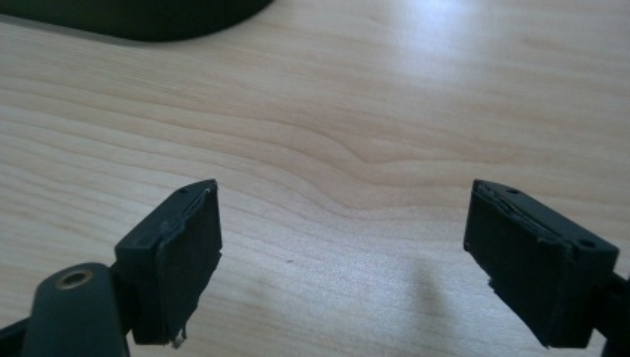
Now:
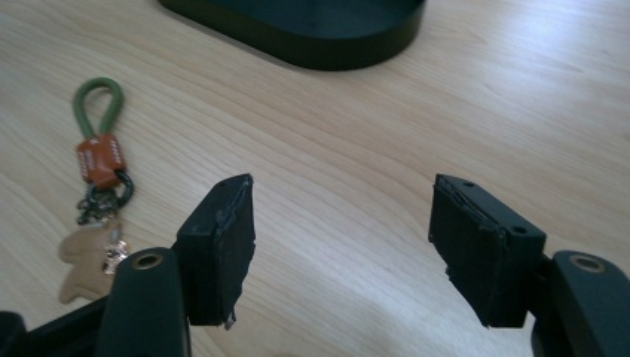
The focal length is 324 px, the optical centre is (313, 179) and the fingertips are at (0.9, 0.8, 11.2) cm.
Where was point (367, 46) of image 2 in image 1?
[235, 1]
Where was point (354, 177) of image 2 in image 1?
[231, 155]
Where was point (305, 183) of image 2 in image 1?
[168, 178]
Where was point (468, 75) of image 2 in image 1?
[350, 11]
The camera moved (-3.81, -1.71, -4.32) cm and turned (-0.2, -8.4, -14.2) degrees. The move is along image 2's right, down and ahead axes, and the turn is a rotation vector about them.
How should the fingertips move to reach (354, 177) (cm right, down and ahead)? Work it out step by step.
Same point in image 1: (231, 155)
Lens distortion: small
Without the rotation = (231, 155) rotated by (0.2, 8.4, 14.2) degrees = (288, 141)
Disparity in x = 288 - 354 = -66 px
Pixels from centre = 288 - 313 = -25 px
Depth = (focal length * move right - pixels from centre * move ahead) / disparity = (324 * (-3.81) - (-25) * (-4.32)) / (-66) = (-1234.44 - 108) / (-66) = -1342.44 / (-66) = 20.3 cm
Right of the camera = (x - centre x) * depth / focal length = (354 - 313) * 20.3 / 324 = 2.6 cm
Down from the camera = (y - centre y) * depth / focal length = (177 - 179) * 20.3 / 324 = -0.1 cm
From the fingertips = (right, down, depth) - fingertips = (2.6, -0.1, 20.3) - (0.9, 0.8, 11.2) = (1.7, -0.9, 9.1) cm
Would closing now pinch that exact spot? no
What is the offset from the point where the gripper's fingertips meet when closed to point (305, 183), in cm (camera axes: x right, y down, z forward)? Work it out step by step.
Same point in image 1: (168, 178)
Lens distortion: small
Without the rotation = (168, 178) rotated by (0.2, 8.4, 14.2) degrees = (226, 149)
Disparity in x = 226 - 305 = -79 px
Pixels from centre = 226 - 313 = -87 px
Depth = (focal length * move right - pixels from centre * move ahead) / disparity = (324 * (-3.81) - (-87) * (-4.32)) / (-79) = (-1234.44 - 375.84) / (-79) = -1610.28 / (-79) = 20.4 cm
Right of the camera = (x - centre x) * depth / focal length = (305 - 313) * 20.4 / 324 = -0.5 cm
Down from the camera = (y - centre y) * depth / focal length = (183 - 179) * 20.4 / 324 = 0.3 cm
From the fingertips = (right, down, depth) - fingertips = (-0.5, 0.3, 20.4) - (0.9, 0.8, 11.2) = (-1.4, -0.5, 9.2) cm
Would closing now pinch that exact spot? no
